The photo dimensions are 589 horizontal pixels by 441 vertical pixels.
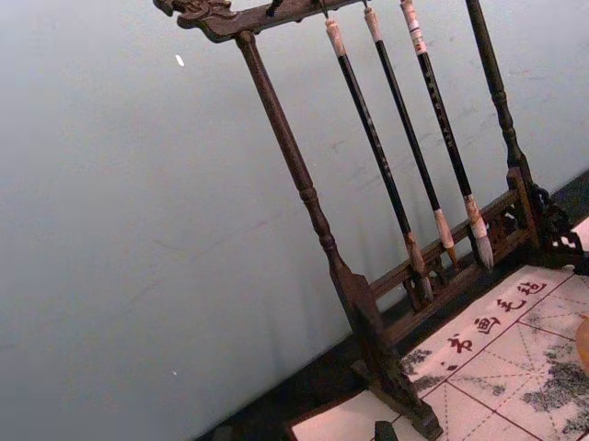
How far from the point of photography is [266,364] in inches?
16.70

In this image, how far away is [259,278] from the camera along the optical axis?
400 millimetres

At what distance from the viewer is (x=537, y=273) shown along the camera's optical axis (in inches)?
11.80

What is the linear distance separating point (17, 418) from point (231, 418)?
0.22m

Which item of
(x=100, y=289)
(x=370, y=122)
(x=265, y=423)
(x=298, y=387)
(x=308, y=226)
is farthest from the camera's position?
(x=308, y=226)

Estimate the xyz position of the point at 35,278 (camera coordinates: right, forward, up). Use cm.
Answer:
(-23.9, 32.9, -5.9)

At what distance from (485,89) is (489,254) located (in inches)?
10.01

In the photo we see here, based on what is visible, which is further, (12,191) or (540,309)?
(12,191)

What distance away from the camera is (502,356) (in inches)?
9.76

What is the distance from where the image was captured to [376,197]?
43.2cm

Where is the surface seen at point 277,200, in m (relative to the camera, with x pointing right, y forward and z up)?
(-0.020, 0.390, 0.015)

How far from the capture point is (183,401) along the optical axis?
398 millimetres

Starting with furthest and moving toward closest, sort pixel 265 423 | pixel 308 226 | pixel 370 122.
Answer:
1. pixel 308 226
2. pixel 265 423
3. pixel 370 122

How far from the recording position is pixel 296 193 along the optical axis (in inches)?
15.62

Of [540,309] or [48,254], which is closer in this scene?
[540,309]

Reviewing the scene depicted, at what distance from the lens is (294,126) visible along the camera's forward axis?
0.38 metres

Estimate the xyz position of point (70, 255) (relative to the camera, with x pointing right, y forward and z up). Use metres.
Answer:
(-0.210, 0.334, -0.038)

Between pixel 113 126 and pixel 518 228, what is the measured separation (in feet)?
1.27

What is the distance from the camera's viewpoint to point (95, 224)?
336 mm

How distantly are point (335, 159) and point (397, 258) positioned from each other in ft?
0.51

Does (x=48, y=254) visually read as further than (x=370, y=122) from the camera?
Yes

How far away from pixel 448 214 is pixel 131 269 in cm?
38.5

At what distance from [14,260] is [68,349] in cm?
10.0
